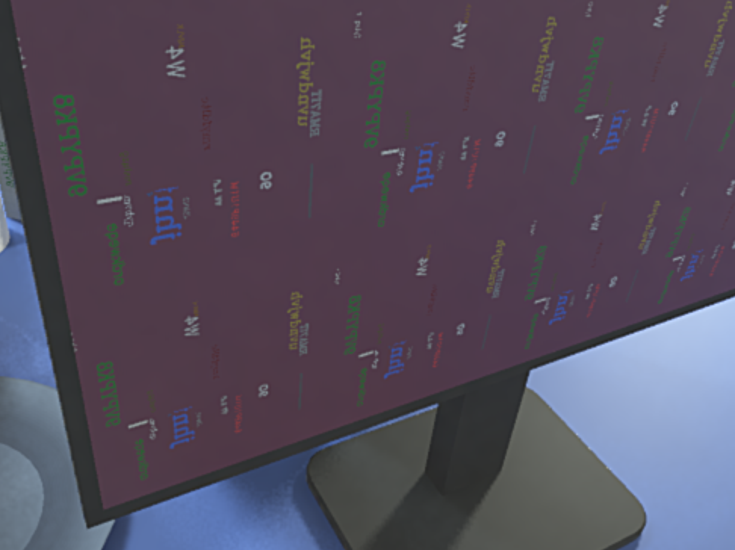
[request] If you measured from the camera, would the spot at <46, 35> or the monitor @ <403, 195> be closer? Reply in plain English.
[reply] The nearer one is the spot at <46, 35>.
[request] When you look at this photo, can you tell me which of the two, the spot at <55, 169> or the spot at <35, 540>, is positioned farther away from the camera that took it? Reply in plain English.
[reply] The spot at <35, 540> sits farther back.
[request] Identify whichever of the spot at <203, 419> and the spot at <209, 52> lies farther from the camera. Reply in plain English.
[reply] The spot at <203, 419> is further away.
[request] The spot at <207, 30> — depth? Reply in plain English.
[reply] 27.1 centimetres from the camera.
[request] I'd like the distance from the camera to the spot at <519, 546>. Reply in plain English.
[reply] Looks like 53.7 centimetres.
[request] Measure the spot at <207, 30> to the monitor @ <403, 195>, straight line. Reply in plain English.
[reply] 12.5 centimetres
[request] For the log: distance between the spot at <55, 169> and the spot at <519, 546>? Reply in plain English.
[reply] Close to 41.0 centimetres.
